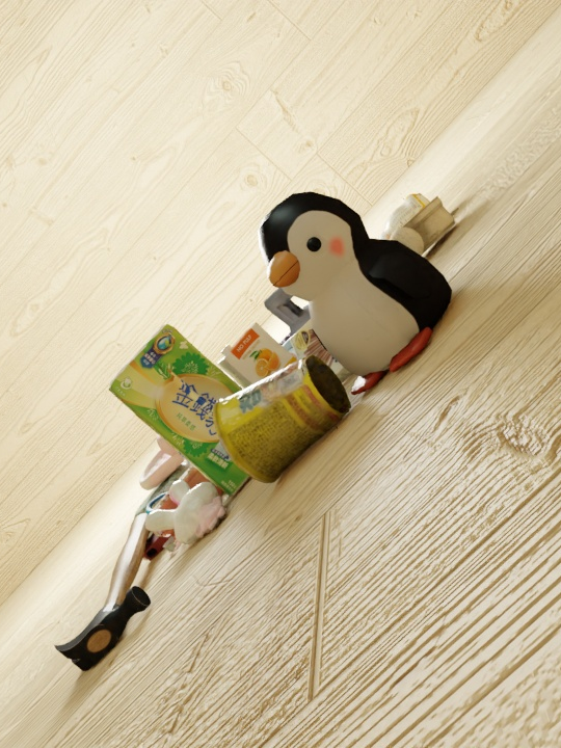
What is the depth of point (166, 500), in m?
1.446
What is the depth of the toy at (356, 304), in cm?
90.6
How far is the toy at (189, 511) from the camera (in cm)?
108.1
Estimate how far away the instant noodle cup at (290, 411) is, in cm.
92.6
